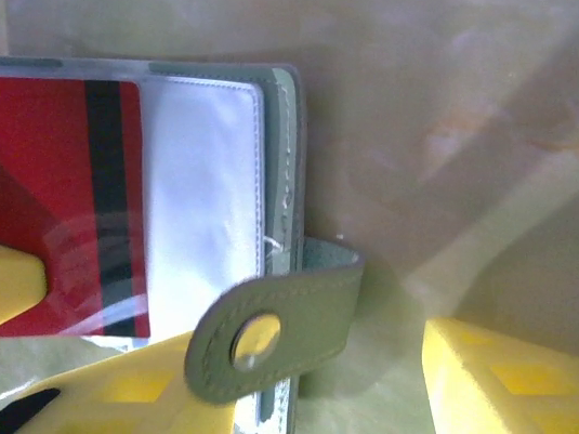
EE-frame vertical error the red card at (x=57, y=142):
Up by 0.029 m.
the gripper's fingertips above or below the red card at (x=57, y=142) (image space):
Below.
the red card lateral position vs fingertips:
Left by 0.081 m.
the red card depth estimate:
0.124 m.
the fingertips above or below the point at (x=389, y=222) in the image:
Below.
